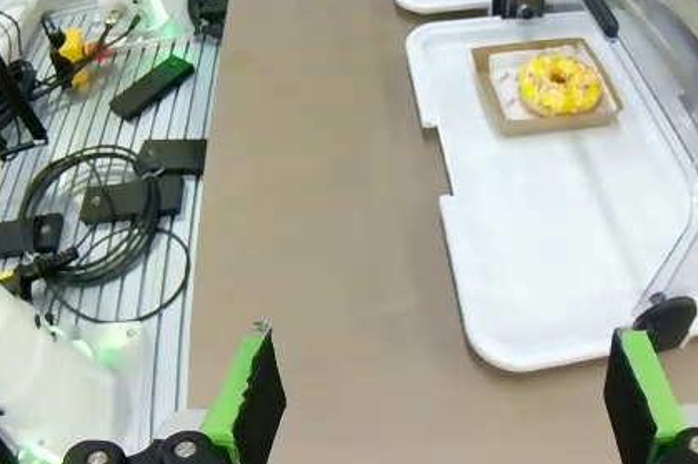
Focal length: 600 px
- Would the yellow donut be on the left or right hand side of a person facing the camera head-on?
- left
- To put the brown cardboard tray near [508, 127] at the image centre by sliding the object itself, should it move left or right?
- left
